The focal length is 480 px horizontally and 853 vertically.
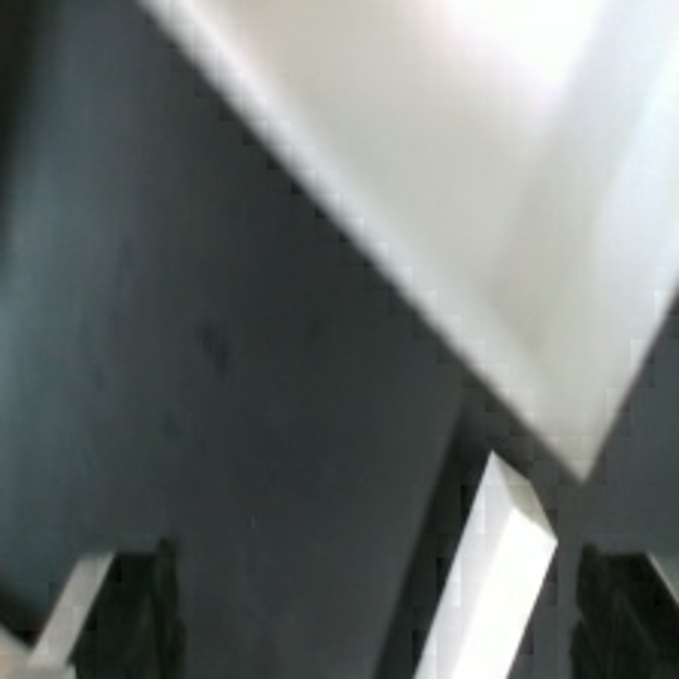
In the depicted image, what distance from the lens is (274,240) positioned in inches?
8.15

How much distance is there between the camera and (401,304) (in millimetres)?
212

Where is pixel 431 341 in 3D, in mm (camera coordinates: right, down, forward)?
(39, 2, 215)

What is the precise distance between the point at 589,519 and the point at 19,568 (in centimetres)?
27.4

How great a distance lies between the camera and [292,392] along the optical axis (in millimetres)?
218

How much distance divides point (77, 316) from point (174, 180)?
5.7 cm

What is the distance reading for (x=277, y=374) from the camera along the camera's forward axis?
21.7 centimetres

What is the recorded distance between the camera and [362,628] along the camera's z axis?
23.8 centimetres

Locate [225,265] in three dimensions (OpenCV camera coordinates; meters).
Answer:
(-0.052, -0.017, 0.208)

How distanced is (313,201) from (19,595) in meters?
0.181

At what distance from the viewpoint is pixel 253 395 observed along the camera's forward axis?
0.716 feet

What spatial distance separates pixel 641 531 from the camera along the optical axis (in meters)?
0.230

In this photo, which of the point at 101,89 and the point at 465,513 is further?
the point at 465,513

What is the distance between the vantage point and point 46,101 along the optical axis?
197 mm

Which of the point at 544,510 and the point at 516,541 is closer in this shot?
the point at 516,541

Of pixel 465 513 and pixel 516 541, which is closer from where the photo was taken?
pixel 516 541

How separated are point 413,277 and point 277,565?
4.01 inches

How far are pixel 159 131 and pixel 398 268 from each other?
10.6cm

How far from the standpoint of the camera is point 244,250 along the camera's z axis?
0.680 feet

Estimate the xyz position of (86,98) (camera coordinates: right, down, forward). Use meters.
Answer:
(-0.106, -0.054, 0.197)

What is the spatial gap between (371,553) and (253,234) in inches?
4.01
